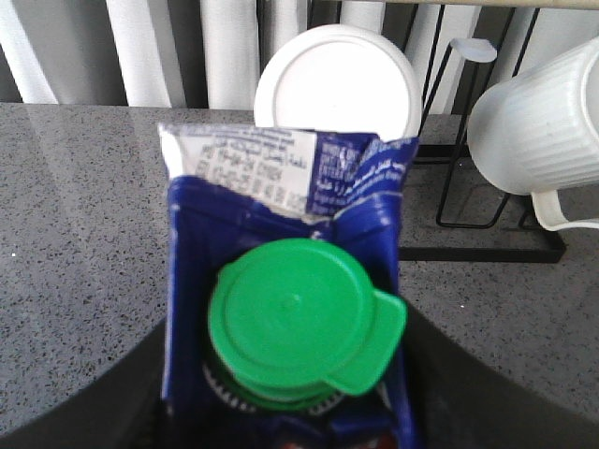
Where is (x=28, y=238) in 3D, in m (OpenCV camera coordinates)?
(-0.205, 0.026, 0.350)

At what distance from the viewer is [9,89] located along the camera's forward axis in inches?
19.52

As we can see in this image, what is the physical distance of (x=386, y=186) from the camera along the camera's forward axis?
0.087 metres

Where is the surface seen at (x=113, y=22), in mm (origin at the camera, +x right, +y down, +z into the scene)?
(-171, -166, 425)

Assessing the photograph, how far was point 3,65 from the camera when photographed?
0.479 metres

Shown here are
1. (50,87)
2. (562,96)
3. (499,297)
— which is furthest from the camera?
(50,87)

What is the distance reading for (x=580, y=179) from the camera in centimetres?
26.1

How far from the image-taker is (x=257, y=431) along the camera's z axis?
0.082 m

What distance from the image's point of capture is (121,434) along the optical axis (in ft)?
0.202

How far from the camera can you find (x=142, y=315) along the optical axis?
0.306 m

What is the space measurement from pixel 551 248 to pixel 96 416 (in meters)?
0.368

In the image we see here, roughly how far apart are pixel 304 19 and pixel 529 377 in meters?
0.332

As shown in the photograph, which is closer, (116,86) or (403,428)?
(403,428)

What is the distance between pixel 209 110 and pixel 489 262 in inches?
12.29

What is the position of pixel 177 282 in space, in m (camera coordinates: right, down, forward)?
(-0.021, 0.013, 0.078)

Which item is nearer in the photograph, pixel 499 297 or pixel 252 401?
pixel 252 401

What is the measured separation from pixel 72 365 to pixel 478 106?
31.0 centimetres

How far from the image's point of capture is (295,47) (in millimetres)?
238

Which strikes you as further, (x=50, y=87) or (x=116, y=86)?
(x=116, y=86)

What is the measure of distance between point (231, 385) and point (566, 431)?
0.052 meters

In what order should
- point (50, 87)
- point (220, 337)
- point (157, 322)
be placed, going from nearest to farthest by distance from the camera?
point (220, 337), point (157, 322), point (50, 87)

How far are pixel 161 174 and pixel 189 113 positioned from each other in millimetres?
100

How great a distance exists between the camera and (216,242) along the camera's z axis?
86mm
